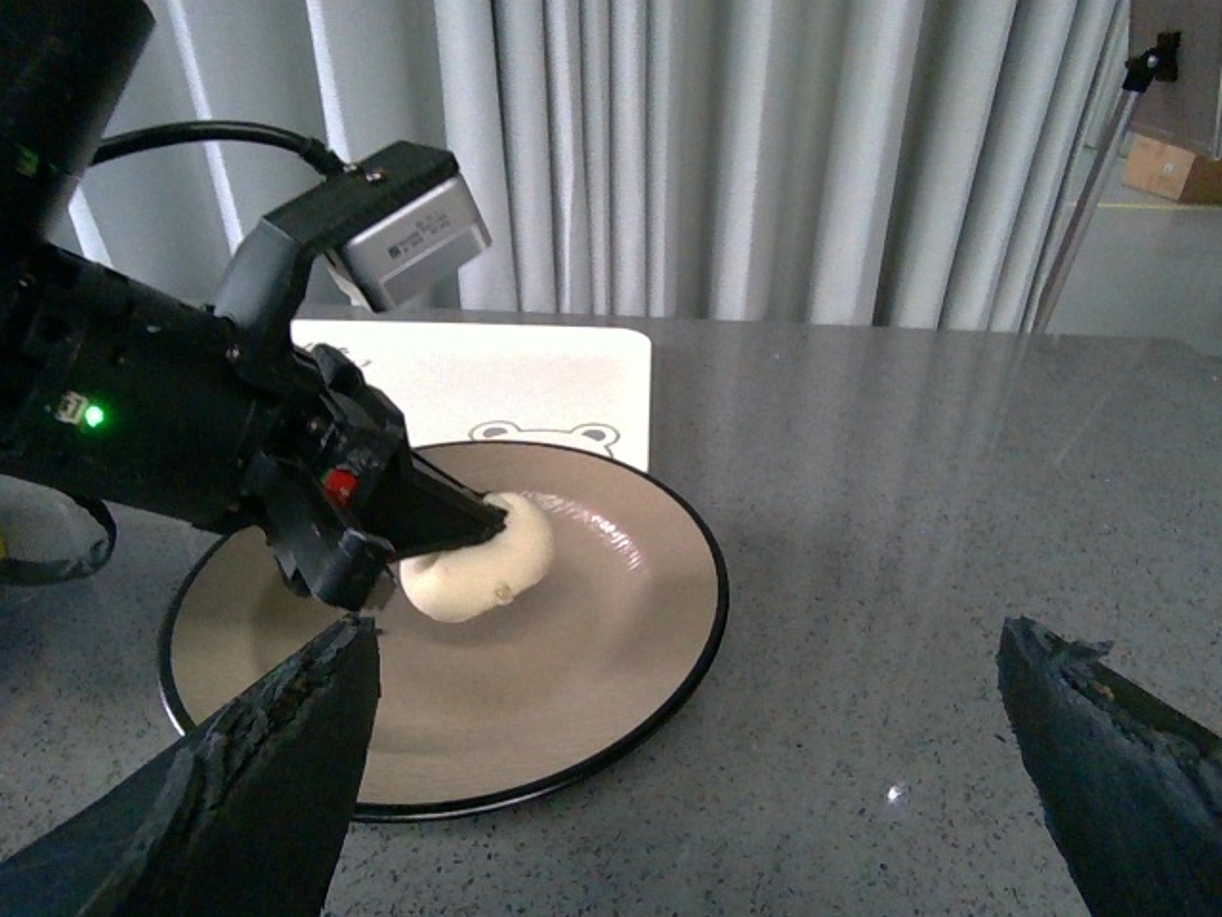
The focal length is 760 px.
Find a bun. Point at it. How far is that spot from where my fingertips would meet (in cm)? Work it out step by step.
Where the fingertips would meet: at (671, 638), depth ≈ 10.0 cm
Bun: at (485, 564), depth ≈ 30.0 cm
Ahead = object depth − fingertip depth = 30.0 − 10.0 = 20.0 cm
Right of the fingertips ≈ -5.7 cm
Down from the fingertips ≈ 1.6 cm
Total distance = √(ahead² + right² + down²) = √(20.0² + (-5.7)² + 1.6²) = 20.9 cm
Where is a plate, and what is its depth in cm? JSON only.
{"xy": [571, 690], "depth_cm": 29.0}
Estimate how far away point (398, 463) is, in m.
0.253
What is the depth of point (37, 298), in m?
0.178
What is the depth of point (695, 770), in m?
0.283
